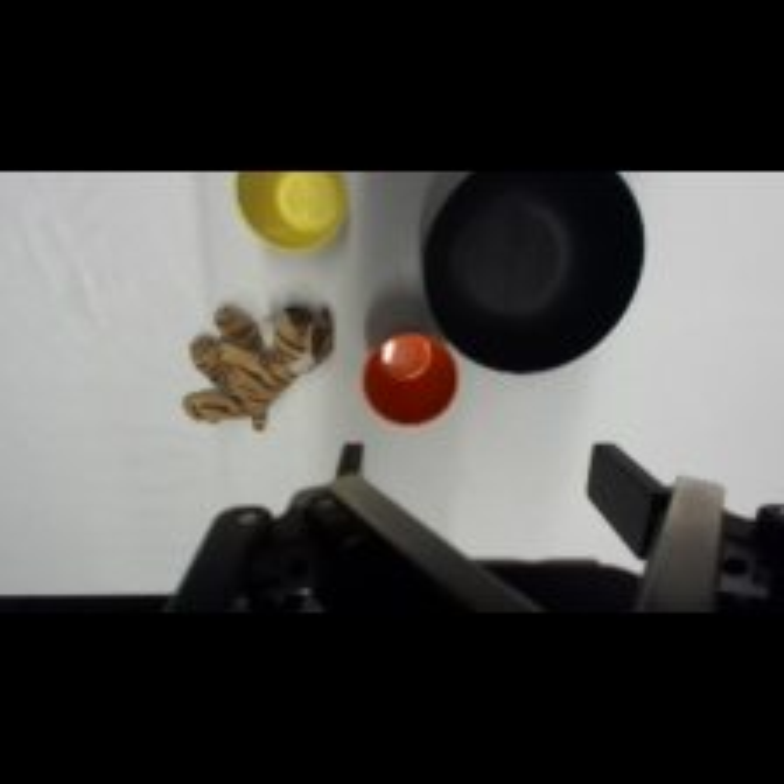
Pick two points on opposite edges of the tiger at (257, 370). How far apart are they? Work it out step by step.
Physical size ≈ 10.4 cm
Edge pixels: (257, 323), (257, 428)
Size in pixels = 428 − 323 = 105 px
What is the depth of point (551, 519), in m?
0.496
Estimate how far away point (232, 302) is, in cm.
39.9
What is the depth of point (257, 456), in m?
0.455
